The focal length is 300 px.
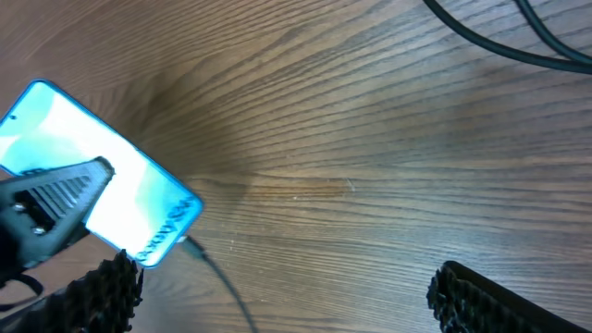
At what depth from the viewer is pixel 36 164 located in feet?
0.700

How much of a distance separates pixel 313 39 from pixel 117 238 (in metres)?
0.215

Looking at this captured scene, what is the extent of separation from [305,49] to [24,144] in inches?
8.62

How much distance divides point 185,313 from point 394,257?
1.144 ft

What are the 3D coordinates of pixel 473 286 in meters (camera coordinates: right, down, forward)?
(0.048, 0.032, 0.079)

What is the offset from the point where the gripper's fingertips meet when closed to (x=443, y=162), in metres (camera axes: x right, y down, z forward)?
(0.110, -0.037, 0.123)

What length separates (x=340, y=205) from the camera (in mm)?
269

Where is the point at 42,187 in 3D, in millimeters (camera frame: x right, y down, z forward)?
(-173, 15, 205)

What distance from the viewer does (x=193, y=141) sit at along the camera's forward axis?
337mm

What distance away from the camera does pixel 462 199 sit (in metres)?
0.219

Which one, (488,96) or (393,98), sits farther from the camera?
(393,98)

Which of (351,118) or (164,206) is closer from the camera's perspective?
(164,206)

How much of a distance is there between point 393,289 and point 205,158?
0.232m

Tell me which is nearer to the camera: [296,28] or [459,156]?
[459,156]

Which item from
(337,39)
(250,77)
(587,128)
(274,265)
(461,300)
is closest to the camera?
(461,300)

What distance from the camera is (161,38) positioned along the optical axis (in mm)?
317

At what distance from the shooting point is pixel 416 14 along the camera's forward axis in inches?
7.87

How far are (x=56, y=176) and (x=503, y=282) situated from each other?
1.080 ft

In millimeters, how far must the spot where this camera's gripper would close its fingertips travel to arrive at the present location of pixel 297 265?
232

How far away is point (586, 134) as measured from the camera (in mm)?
176

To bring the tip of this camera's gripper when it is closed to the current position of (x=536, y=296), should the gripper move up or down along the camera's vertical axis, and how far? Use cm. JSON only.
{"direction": "down", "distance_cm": 5.9}

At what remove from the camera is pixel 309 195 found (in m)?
0.283

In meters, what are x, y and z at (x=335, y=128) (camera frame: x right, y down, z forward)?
(0.035, -0.031, 0.251)

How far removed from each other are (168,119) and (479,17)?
309mm

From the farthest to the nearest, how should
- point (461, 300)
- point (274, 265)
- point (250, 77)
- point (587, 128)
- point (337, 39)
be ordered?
point (274, 265)
point (250, 77)
point (337, 39)
point (587, 128)
point (461, 300)

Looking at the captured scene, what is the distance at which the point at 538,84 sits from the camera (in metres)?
0.180

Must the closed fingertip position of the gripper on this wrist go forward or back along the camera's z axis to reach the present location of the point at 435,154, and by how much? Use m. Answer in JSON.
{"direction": "forward", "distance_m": 0.124}
